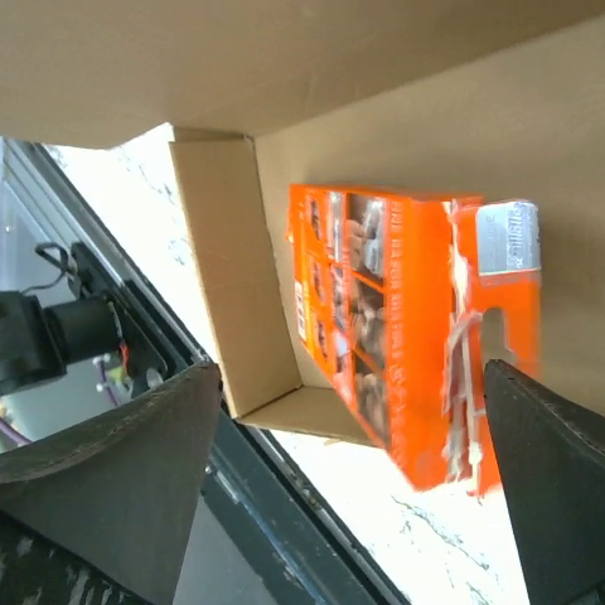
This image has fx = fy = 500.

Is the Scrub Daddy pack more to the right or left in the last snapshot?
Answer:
Right.
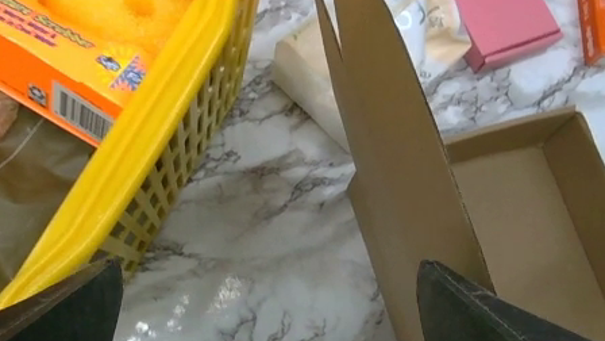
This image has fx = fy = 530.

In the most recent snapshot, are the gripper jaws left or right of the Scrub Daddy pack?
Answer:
Right.
